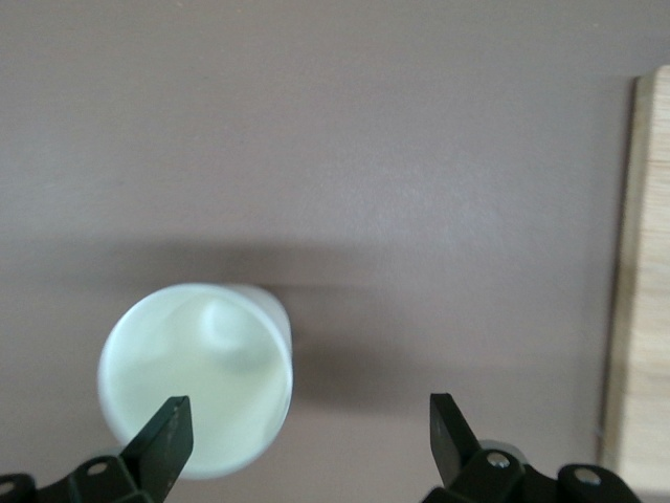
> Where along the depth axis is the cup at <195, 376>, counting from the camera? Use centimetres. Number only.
21.0
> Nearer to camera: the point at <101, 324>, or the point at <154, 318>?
point at <154, 318>
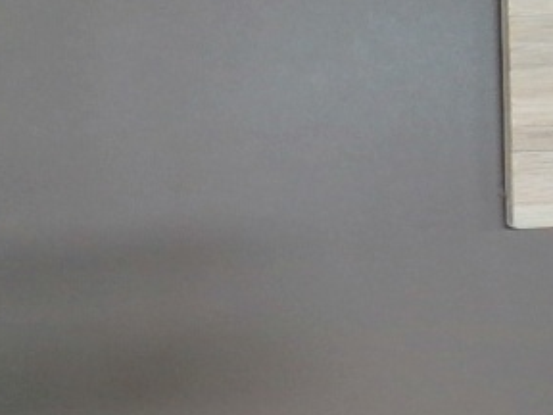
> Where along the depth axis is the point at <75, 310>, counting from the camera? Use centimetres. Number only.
54.4
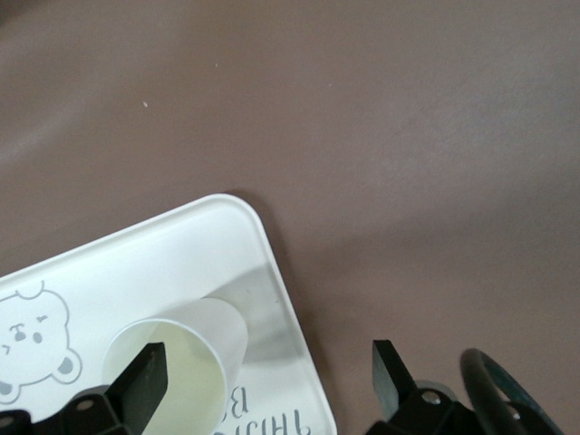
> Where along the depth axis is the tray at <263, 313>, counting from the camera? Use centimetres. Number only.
26.9
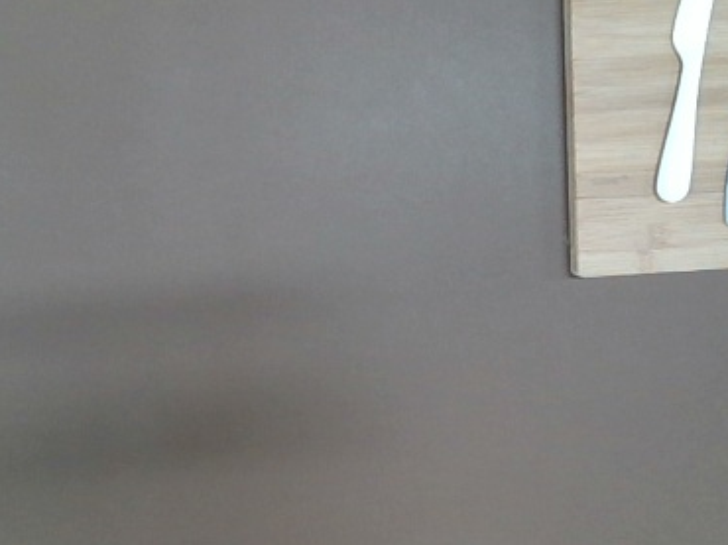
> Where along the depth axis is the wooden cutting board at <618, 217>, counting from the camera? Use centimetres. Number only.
52.9
